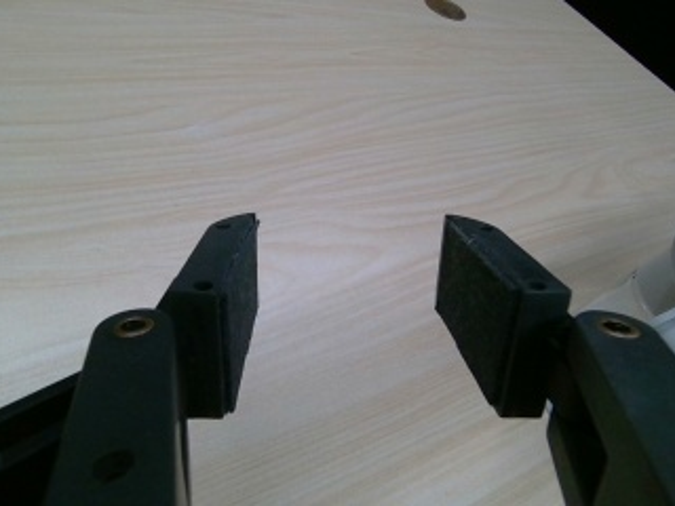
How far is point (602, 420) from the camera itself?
0.208ft

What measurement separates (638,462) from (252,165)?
0.25 m

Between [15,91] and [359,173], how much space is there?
0.21 meters

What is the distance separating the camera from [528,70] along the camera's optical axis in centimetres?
47.2

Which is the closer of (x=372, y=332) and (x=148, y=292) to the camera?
(x=148, y=292)

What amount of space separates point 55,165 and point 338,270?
0.526 ft

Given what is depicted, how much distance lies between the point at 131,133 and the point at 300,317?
14.9 centimetres

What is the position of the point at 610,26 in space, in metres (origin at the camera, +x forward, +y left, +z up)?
(0.693, -0.407, 0.338)

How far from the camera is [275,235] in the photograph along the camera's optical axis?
25.2 centimetres

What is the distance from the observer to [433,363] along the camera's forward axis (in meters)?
0.23

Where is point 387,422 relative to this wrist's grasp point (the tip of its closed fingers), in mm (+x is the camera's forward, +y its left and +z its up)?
(97, -17, -75)

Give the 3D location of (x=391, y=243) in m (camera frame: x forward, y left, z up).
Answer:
(0.274, -0.032, 0.006)

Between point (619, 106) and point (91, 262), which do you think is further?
point (619, 106)

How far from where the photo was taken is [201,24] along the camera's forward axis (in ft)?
1.15

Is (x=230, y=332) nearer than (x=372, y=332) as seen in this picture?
Yes

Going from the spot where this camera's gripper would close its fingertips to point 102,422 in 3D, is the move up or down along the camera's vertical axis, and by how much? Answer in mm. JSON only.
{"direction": "down", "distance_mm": 19}

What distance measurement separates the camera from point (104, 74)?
0.29 meters

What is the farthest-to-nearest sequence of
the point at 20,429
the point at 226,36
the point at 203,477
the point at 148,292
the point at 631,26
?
1. the point at 631,26
2. the point at 226,36
3. the point at 148,292
4. the point at 203,477
5. the point at 20,429

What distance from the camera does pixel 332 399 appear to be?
20.7 cm

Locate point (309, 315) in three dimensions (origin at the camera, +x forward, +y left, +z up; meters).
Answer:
(0.229, 0.014, -0.031)

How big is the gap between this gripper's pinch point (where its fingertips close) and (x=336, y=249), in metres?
0.15

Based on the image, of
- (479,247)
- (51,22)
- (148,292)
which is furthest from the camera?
(51,22)

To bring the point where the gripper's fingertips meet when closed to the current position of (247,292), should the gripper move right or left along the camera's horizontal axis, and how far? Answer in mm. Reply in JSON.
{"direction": "left", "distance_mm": 26}

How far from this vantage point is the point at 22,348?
7.07 inches

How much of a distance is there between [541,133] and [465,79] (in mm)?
84

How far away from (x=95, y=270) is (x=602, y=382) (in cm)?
20.8

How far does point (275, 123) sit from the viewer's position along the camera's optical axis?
1.010ft
